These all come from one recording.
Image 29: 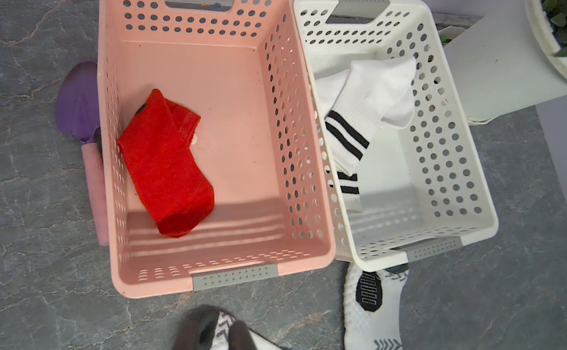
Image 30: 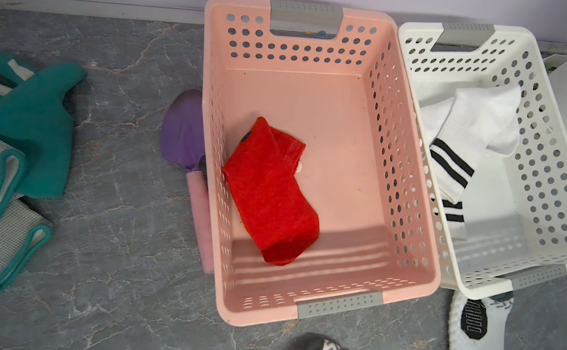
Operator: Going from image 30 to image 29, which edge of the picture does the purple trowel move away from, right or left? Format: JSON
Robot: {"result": "right"}
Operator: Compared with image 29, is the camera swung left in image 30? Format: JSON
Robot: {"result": "yes"}
